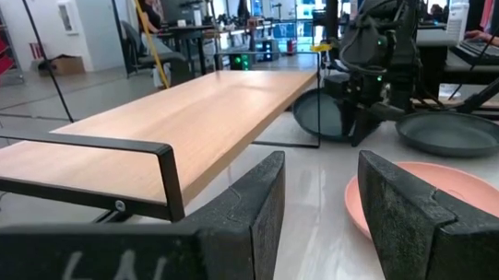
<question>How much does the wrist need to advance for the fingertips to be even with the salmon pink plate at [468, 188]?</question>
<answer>The approach-axis offset between the TCP and the salmon pink plate at [468, 188] is 23.3 cm.</answer>
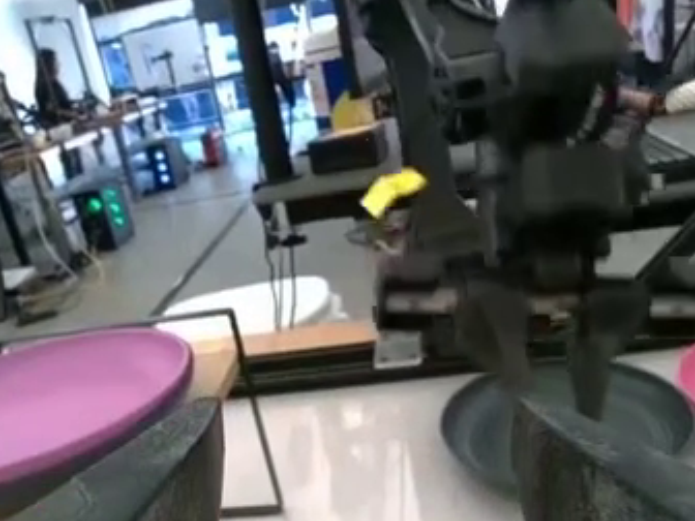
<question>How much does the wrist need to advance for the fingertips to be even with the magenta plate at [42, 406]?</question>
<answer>The approach-axis offset between the TCP and the magenta plate at [42, 406] is 28.7 cm.</answer>
